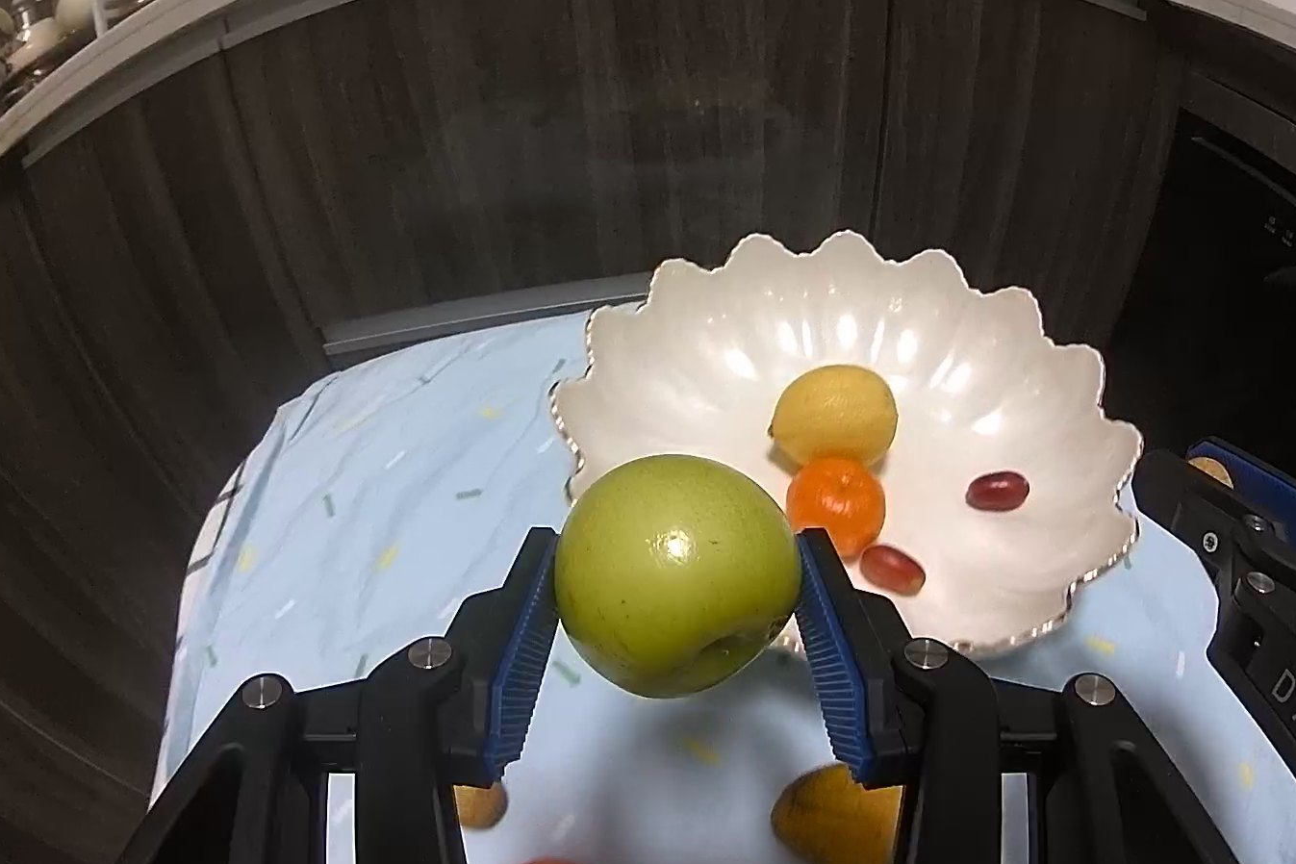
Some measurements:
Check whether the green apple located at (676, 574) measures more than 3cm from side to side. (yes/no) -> yes
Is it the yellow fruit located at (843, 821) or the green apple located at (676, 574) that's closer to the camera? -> green apple
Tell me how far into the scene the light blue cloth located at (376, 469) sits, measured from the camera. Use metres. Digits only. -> 0.320
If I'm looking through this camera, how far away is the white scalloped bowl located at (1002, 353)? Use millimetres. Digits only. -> 316
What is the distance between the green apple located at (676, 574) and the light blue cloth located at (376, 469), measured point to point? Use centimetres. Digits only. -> 29.1
